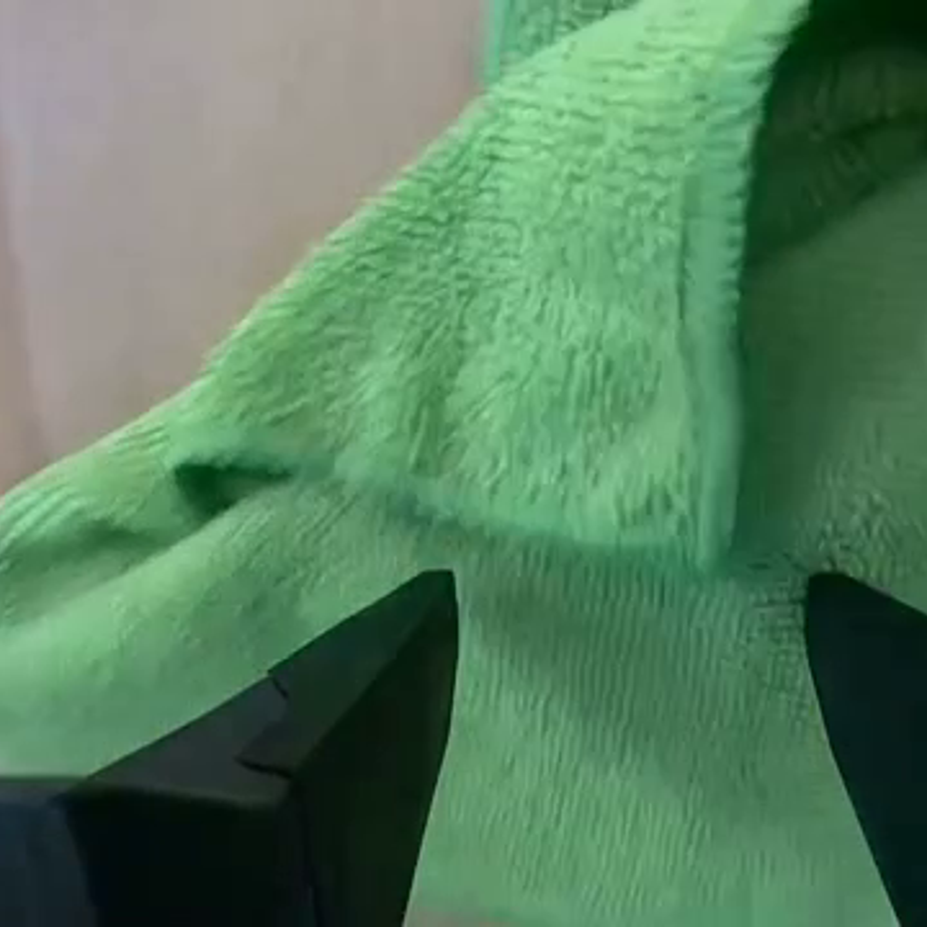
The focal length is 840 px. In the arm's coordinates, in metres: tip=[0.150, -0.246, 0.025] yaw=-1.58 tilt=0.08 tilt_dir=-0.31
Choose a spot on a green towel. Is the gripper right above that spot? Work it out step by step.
Green towel: pixel (771, 441)
Spot straight below the gripper: (633, 571)
Offset right in the picture ≈ 0.021 m
Offset up in the picture ≈ 0.018 m
Picture right, in the arm's axes = (cos(yaw), sin(yaw)) = (cos(-1.58), sin(-1.58)) = (-0.009, -1.000)
Picture up, in the arm's axes = (-sin(yaw), cos(yaw)) = (1.000, -0.009)
Move = offset right * picture right + offset up * picture up = 0.021 * (-0.009, -1.000) + 0.018 * (1.000, -0.009) = (0.018, -0.021) m
Goal = tip + move = (0.150, -0.246) + (0.018, -0.021) = (0.168, -0.267) m
Length of the move = sqrt(0.018^2 + (-0.021)^2) = 0.028 m
Lined up (within 0.02 m)? 0.028 >= 0.02, so no
